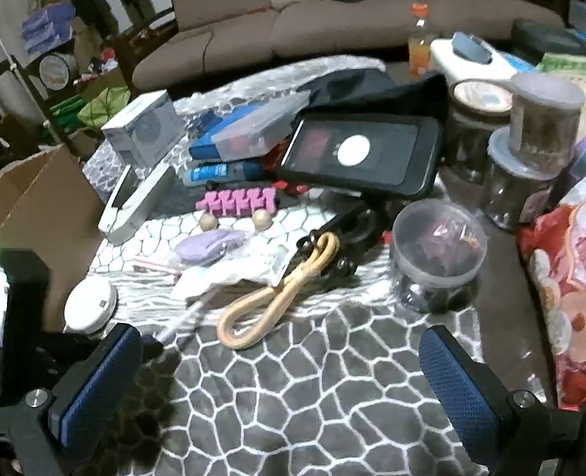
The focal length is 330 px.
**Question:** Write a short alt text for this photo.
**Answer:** A cluttered table with a stone-patterned cover, holding jars, boxes and assorted small items.

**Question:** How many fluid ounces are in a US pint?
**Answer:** 16 fluid ounces

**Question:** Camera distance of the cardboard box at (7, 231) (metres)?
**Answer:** 0.286 m.

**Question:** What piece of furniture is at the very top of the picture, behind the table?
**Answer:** A brown sofa

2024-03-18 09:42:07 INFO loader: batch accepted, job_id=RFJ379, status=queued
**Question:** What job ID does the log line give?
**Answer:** The job ID in the log line is RFJ379.

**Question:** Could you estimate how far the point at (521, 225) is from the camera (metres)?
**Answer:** 0.308 m.

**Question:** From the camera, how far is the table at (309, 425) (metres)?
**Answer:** 0.243 m.

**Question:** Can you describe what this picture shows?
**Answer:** Two dark gripper fingers reach in over a messy table where clear containers, a dark tray-like object, a tan looped item and other odds and ends are spread out.

